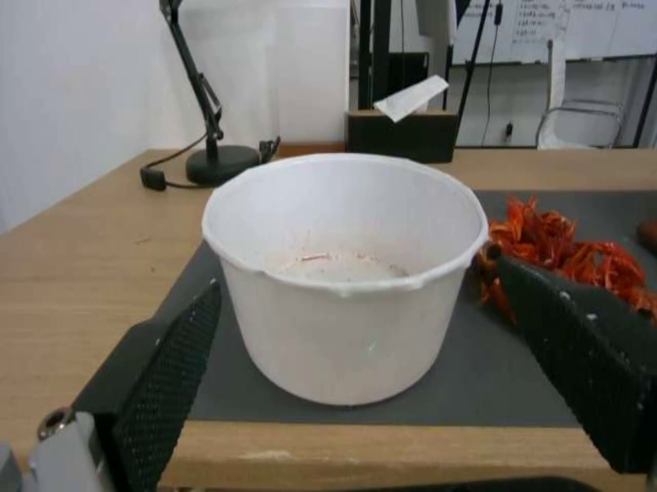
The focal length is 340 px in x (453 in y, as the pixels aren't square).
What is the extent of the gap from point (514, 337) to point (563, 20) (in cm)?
297.6

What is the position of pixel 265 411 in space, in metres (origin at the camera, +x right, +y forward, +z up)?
(-0.046, 0.241, -0.088)

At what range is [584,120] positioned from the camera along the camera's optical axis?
265.1cm

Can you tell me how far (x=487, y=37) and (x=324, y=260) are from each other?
2.782m

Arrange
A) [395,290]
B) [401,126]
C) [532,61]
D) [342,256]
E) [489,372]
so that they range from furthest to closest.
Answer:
[532,61] → [401,126] → [342,256] → [489,372] → [395,290]

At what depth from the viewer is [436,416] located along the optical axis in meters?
0.235

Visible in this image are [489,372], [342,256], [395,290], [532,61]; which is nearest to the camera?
[395,290]

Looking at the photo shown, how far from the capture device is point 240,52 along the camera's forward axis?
76.2 cm

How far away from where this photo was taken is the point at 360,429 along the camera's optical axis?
0.753 ft

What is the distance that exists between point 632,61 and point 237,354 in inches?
138.81

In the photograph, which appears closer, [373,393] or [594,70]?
[373,393]

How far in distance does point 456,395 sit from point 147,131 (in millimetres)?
840

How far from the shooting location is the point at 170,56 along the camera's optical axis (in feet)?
2.492

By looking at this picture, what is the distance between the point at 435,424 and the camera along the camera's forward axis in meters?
0.230

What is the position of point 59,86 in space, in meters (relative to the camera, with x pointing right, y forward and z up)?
(-0.631, 0.777, 0.283)

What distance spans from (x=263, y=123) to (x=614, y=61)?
3.081m

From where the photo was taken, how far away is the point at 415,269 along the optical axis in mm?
345

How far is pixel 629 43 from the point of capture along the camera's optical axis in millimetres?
2473

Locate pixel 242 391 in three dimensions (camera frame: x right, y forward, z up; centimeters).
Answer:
(-6.5, 25.3, -8.2)

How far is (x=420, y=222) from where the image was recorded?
1.111 ft

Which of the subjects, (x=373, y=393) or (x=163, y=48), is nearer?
(x=373, y=393)

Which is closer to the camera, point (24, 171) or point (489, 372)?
point (489, 372)
